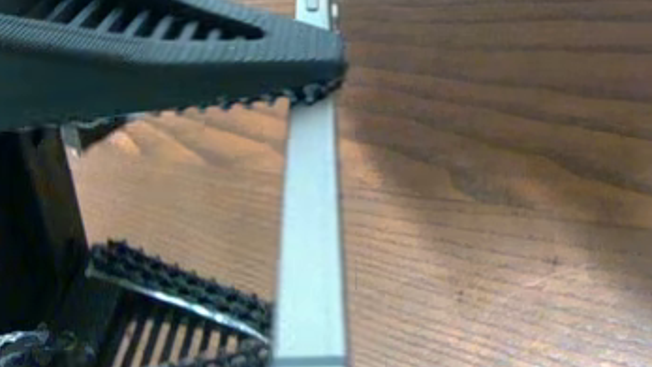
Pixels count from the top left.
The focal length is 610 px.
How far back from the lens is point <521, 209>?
about 0.217 m

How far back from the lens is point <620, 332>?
about 0.187 m

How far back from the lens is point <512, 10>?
about 0.237 m

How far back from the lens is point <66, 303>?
about 0.172 m

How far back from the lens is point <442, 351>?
about 0.227 m

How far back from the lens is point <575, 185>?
about 0.206 m

